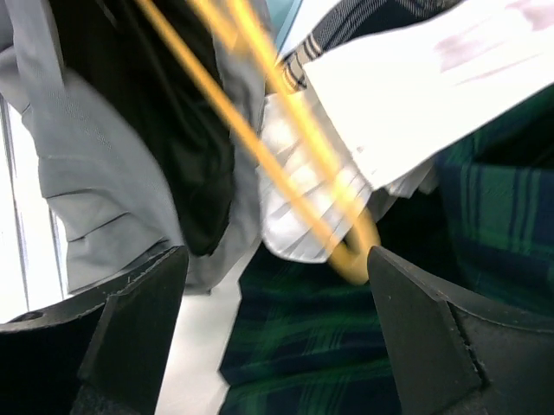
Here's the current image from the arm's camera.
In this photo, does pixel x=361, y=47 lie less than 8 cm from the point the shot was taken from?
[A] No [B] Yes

A

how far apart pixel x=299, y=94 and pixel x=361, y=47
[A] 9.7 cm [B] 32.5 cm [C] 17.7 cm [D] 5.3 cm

D

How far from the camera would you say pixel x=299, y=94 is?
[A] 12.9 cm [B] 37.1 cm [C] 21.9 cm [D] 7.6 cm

C

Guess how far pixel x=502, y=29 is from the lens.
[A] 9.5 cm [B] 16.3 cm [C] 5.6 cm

B

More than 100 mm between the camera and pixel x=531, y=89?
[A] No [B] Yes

B

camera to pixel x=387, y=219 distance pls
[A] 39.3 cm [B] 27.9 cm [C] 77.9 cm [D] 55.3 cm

A

